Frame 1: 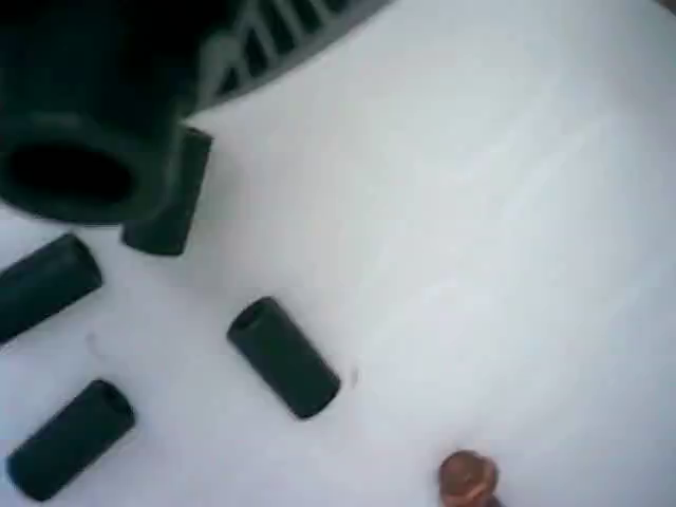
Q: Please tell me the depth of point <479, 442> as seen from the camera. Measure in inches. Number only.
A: 10.9
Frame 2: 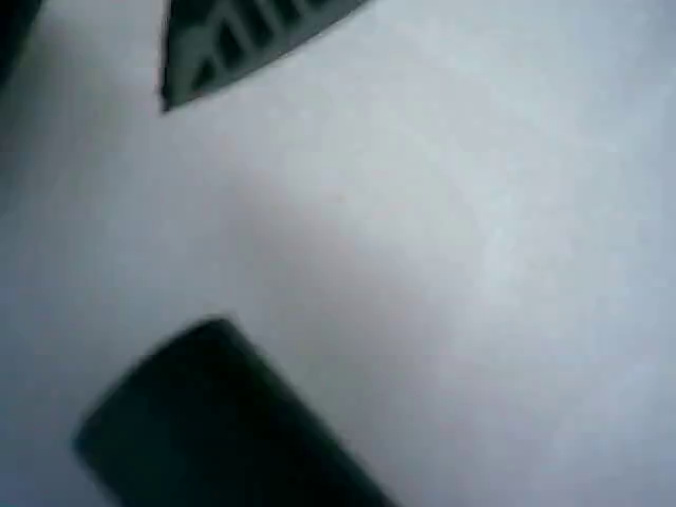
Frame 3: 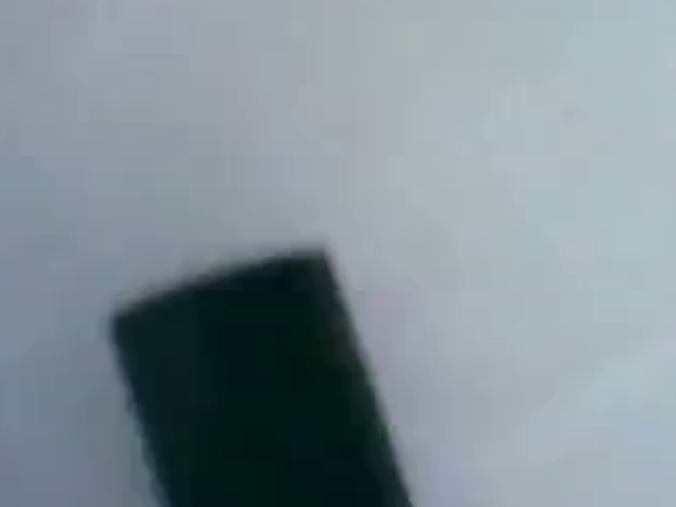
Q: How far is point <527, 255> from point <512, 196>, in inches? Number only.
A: 0.5
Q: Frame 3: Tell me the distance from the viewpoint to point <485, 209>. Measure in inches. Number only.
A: 7.3
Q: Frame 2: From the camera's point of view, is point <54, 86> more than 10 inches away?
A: no
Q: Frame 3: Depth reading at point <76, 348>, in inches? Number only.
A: 7.5
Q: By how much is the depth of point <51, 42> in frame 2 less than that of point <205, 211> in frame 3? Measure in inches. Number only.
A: 2.6
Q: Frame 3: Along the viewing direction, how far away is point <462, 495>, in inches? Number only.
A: 7.6
